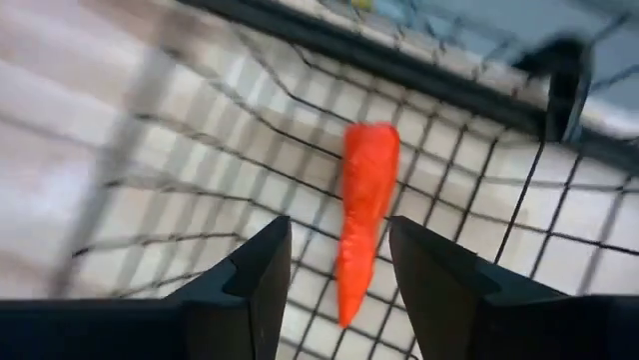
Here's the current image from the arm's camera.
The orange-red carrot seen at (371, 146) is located twelve centimetres from the end effector's fingertips.
